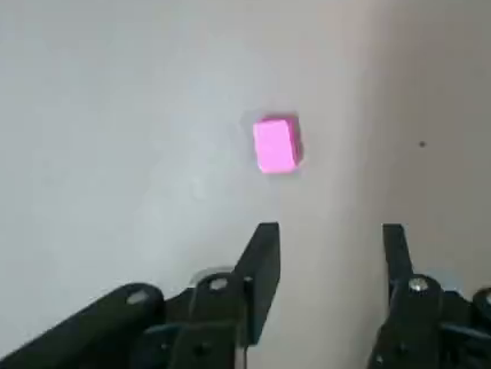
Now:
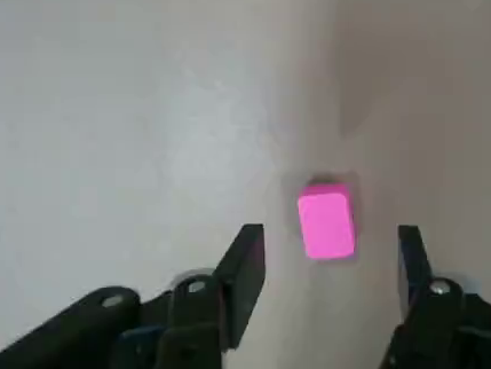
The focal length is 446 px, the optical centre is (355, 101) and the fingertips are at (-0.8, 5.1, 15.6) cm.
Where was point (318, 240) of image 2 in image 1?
[269, 157]
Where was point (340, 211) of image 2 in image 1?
[284, 134]
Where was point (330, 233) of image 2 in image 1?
[277, 151]
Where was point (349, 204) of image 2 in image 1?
[291, 130]
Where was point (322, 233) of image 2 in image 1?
[271, 152]
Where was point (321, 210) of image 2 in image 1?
[270, 134]
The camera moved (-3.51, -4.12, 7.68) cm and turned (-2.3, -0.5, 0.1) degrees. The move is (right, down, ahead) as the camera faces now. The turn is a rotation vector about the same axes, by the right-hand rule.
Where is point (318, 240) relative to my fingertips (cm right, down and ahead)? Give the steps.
In image 1: (269, 157)
Lens distortion: small
Corrected for the turn = (269, 157) rotated by (2.3, 0.5, -0.1) degrees = (273, 139)
Shift in y = 139 - 240 = -101 px
Pixels from centre = 139 - 101 = 38 px
Depth = (focal length * move down - pixels from centre * move ahead) / shift = (446 * (-4.12) - 38 * 7.68) / (-101) = (-1837.52 - 291.84) / (-101) = -2129.36 / (-101) = 21.1 cm
Right of the camera = (x - centre x) * depth / focal length = (318 - 355) * 21.1 / 446 = -1.8 cm
Down from the camera = (y - centre y) * depth / focal length = (240 - 101) * 21.1 / 446 = 6.6 cm
From the fingertips = (right, down, depth) - fingertips = (-1.8, 6.6, 21.1) - (-0.8, 5.1, 15.6) = (-1.0, 1.5, 5.5) cm
Would closing now pinch that exact spot? no
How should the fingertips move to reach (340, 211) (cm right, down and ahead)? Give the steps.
In image 1: (284, 134)
Lens distortion: small
Corrected for the turn = (284, 134) rotated by (2.3, 0.5, -0.1) degrees = (288, 116)
Shift in y = 116 - 211 = -95 px
Pixels from centre = 116 - 101 = 15 px
Depth = (focal length * move down - pixels from centre * move ahead) / shift = (446 * (-4.12) - 15 * 7.68) / (-95) = (-1837.52 - 115.2) / (-95) = -1952.72 / (-95) = 20.6 cm
Right of the camera = (x - centre x) * depth / focal length = (340 - 355) * 20.6 / 446 = -0.7 cm
Down from the camera = (y - centre y) * depth / focal length = (211 - 101) * 20.6 / 446 = 5.1 cm
From the fingertips = (right, down, depth) - fingertips = (-0.7, 5.1, 20.6) - (-0.8, 5.1, 15.6) = (0.1, 0.0, 5.0) cm
Would closing now pinch that exact spot? no
